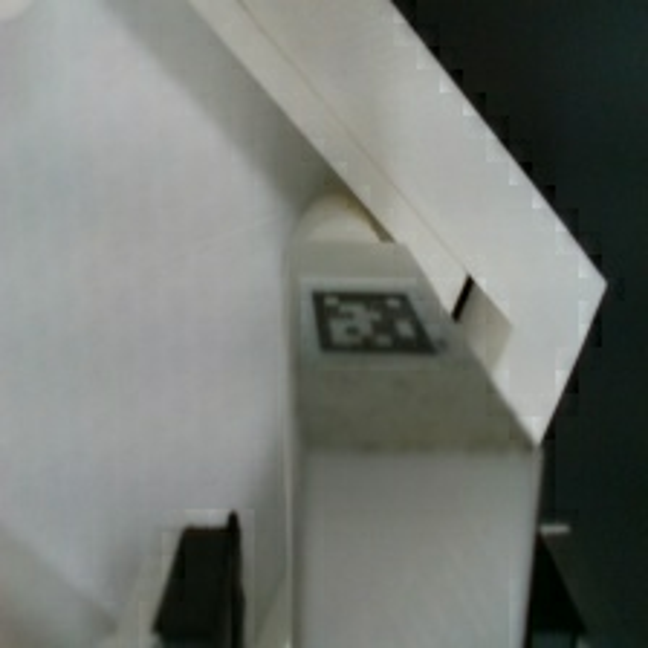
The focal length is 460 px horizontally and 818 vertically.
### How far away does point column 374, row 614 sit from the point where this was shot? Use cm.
About 6 centimeters.

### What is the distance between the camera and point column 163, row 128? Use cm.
I'd estimate 14 centimeters.

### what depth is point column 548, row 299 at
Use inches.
Maybe 5 inches.

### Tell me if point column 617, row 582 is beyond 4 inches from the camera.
yes

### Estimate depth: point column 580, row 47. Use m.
0.15 meters from the camera.

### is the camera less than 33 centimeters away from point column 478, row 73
yes

